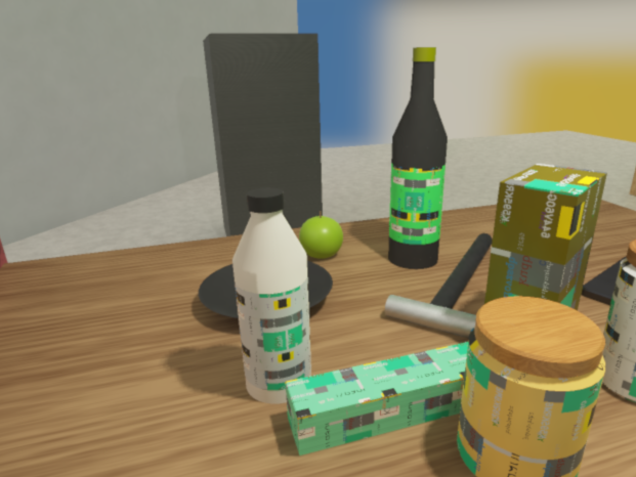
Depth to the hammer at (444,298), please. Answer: 0.526 m
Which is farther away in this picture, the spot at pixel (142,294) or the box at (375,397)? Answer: the spot at pixel (142,294)
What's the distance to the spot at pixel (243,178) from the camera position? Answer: 2.085 m
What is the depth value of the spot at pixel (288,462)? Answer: 0.347 m
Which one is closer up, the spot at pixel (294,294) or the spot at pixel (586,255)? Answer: the spot at pixel (294,294)
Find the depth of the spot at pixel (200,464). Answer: 0.349 m
